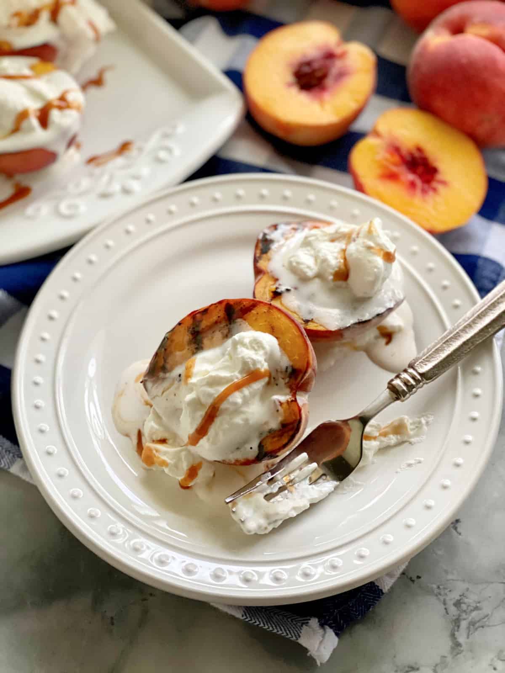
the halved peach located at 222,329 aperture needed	70 mm.
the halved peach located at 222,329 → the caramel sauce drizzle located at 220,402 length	38 mm.
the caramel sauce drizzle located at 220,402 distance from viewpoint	436 mm.
